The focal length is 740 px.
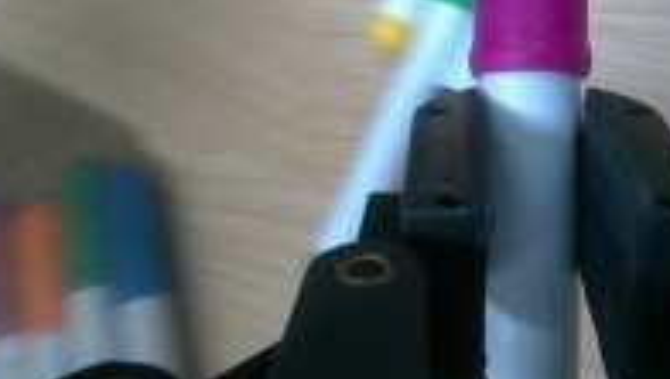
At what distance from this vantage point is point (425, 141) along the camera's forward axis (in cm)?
9.2

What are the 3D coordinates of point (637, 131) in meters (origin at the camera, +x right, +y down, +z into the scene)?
(0.037, -0.007, 0.087)

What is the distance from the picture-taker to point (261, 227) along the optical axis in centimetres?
24.7

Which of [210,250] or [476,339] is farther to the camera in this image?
[210,250]

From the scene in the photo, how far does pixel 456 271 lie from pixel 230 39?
205mm

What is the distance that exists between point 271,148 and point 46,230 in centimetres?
8.1

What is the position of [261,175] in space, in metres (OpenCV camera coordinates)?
(-0.023, -0.005, 0.251)

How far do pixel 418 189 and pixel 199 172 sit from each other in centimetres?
18.9

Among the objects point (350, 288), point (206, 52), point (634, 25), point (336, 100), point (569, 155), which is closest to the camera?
point (350, 288)

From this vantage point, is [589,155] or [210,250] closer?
[589,155]

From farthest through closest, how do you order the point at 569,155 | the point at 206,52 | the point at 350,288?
the point at 206,52 > the point at 569,155 > the point at 350,288

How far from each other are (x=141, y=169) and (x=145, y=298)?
1.76 inches

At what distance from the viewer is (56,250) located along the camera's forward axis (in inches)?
10.34

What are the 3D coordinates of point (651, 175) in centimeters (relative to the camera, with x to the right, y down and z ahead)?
(3.4, -0.1, 7.7)

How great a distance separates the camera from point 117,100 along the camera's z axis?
289 millimetres

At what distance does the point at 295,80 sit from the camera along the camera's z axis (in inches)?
9.89

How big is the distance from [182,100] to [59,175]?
2.11 inches

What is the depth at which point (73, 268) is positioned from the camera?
255 millimetres

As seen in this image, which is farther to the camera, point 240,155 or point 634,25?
point 240,155

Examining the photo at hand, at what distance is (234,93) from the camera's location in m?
0.263

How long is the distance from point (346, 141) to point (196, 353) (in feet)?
0.271

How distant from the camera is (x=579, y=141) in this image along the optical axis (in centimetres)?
9.7

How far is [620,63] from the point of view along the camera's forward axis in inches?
7.75
